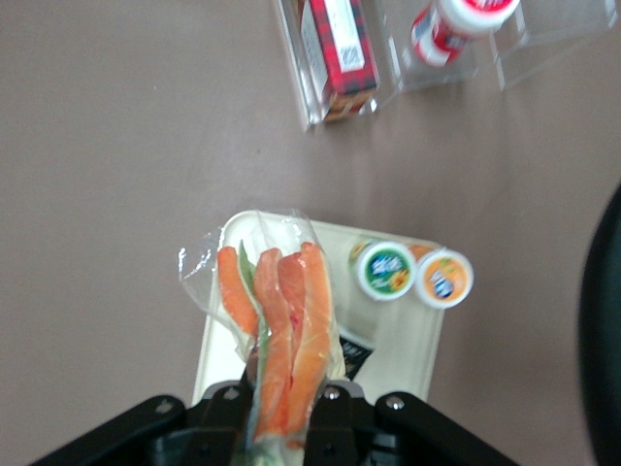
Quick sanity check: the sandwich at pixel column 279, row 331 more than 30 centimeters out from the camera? nope
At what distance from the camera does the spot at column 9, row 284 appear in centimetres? 41.1 centimeters
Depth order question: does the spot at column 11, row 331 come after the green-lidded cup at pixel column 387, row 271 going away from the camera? yep
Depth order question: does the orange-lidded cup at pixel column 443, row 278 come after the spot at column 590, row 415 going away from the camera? yep
